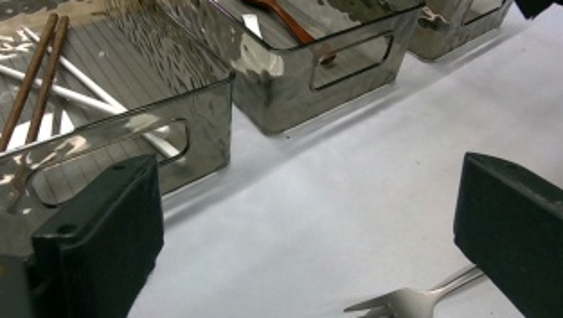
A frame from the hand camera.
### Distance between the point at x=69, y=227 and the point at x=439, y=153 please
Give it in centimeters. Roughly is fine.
roughly 29 cm

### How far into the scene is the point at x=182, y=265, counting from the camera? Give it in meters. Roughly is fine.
roughly 0.22 m

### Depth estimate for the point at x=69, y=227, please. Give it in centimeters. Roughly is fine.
roughly 6 cm

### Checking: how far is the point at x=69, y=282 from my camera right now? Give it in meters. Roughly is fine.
roughly 0.06 m

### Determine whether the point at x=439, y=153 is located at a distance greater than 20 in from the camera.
nope

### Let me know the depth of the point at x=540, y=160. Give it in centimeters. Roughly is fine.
roughly 31 cm

